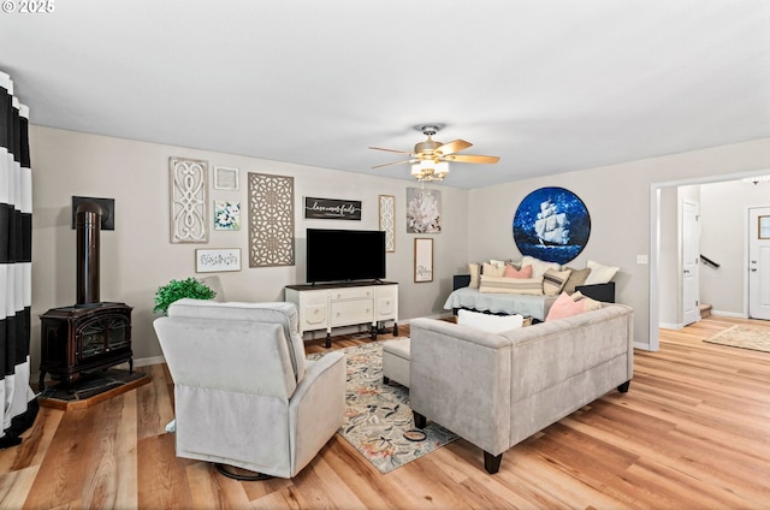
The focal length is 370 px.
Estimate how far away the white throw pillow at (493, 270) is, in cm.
601.2
